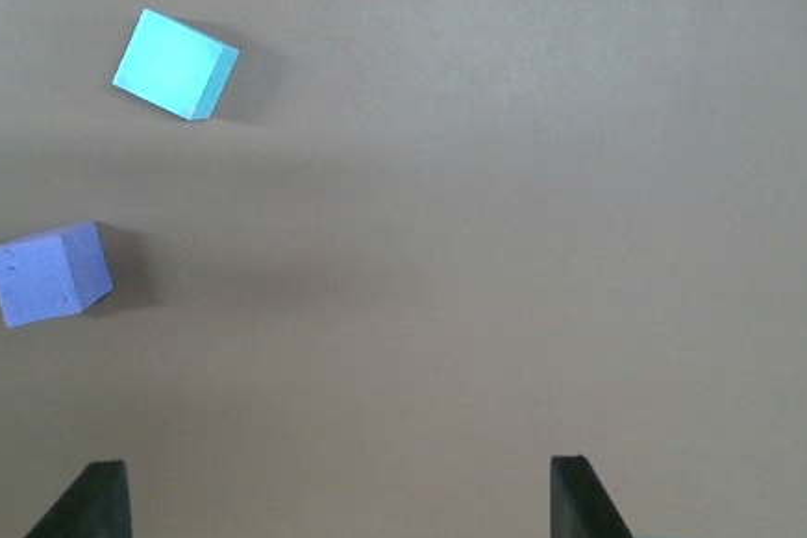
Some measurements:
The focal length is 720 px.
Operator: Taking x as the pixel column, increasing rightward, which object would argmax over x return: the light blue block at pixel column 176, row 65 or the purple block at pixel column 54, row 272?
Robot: the light blue block
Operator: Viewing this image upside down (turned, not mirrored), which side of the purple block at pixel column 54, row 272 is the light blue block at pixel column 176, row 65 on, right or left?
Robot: left
